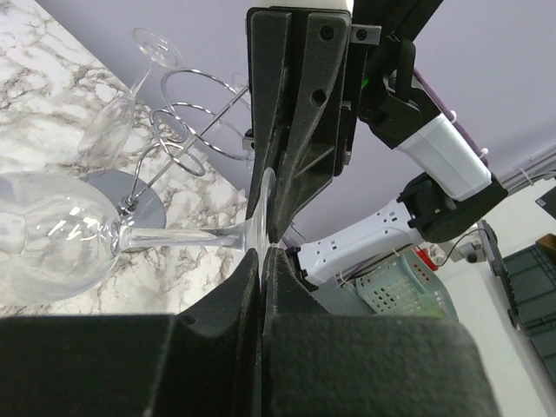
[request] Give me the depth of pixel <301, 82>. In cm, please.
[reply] Maybe 18.6 cm.
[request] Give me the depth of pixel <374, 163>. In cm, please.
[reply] Maybe 79.4 cm.
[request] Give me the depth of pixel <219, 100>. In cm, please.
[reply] Maybe 77.3 cm.
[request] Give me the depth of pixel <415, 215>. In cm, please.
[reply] Maybe 50.4 cm.
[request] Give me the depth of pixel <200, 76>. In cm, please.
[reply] Maybe 75.1 cm.
